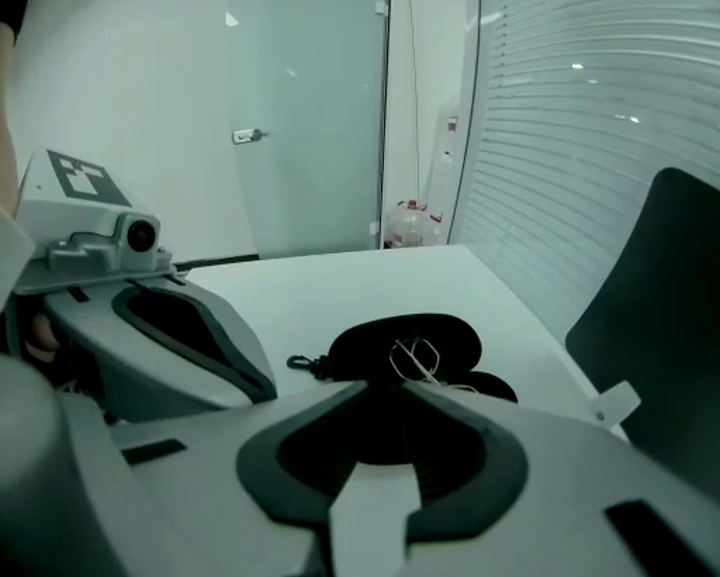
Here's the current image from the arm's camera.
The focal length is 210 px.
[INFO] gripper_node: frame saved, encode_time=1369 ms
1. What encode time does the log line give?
1369 ms
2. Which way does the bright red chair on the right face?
The chair is dark, not bright red.
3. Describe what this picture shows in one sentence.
A wide-angle view over grey gripper parts shows a white table with an open black case and glasses on it, in a room with a frosted glass door, white blinds and a dark chair.
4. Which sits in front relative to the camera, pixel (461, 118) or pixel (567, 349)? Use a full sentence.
In the comparison between pixel (461, 118) and pixel (567, 349), the closer to the camera is pixel (567, 349).
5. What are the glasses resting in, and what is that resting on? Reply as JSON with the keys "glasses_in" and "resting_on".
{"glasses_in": "open black case", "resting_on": "white table"}
